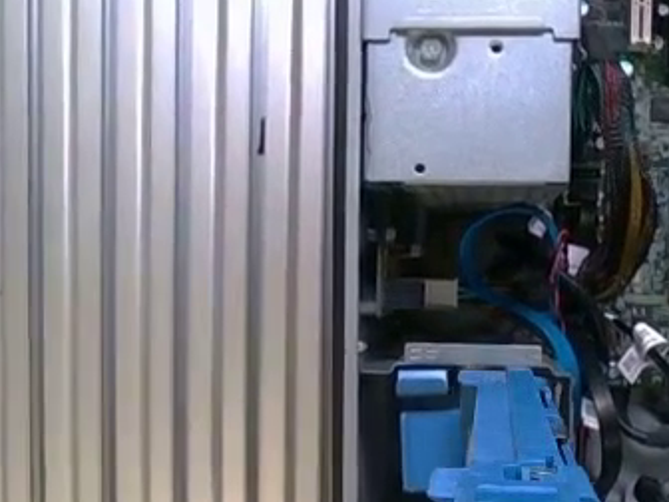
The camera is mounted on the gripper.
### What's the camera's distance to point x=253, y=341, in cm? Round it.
around 42 centimeters

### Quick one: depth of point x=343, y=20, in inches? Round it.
around 10 inches

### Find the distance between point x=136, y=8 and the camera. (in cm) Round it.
around 43 centimeters

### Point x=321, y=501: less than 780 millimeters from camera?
yep

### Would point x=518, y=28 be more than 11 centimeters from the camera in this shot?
yep

